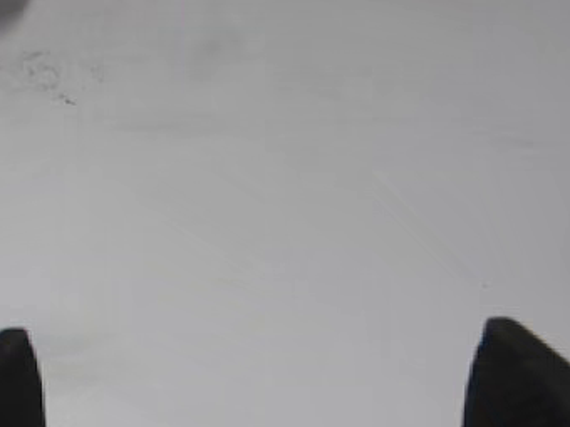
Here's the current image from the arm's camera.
Input: At what distance from the camera does the spot at pixel (310, 414) appear, in millimetres? Format: JSON
Output: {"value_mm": 338}
Input: Give me the range from the camera to the spot at pixel (170, 426). Measure in millimetres. Format: JSON
Output: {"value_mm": 330}
Input: Find the distance between the spot at pixel (150, 233) and the camera. Measure in millimetres. Format: JSON
Output: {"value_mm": 392}
Input: Is the spot at pixel (198, 51) set back farther from the camera than the spot at pixel (292, 317)? Format: JSON
Output: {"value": true}
